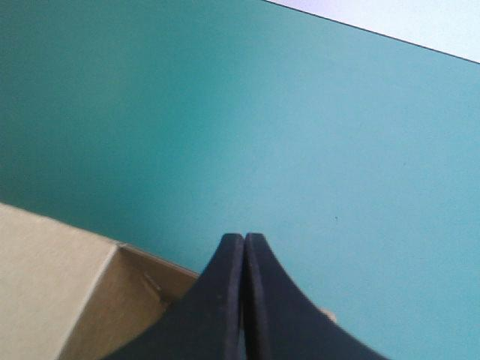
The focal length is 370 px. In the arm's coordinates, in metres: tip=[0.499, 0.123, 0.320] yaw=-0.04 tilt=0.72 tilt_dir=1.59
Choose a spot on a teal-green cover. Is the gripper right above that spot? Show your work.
Teal-green cover: pixel (167, 125)
Going straight down, the gripper lands at: (250, 287)
Error right in the picture ≈ -0.088 m
Error up in the picture ≈ 0.161 m
Picture right, in the arm's axes = (cos(yaw), sin(yaw)) = (cos(-0.04), sin(-0.04)) = (0.999, -0.040)
Picture up, in the arm's axes = (-sin(yaw), cos(yaw)) = (0.040, 0.999)
Move = error right × picture right + error up × picture up = -0.088 × (0.999, -0.040) + 0.161 × (0.040, 0.999) = (-0.081, 0.164) m
Goal = tip + move = (0.499, 0.123) + (-0.081, 0.164) = (0.418, 0.287) m
Length of the move = √((-0.081)² + 0.164²) = 0.183 m
Lined up (within 0.02 m)? 0.183 ≥ 0.02, so no
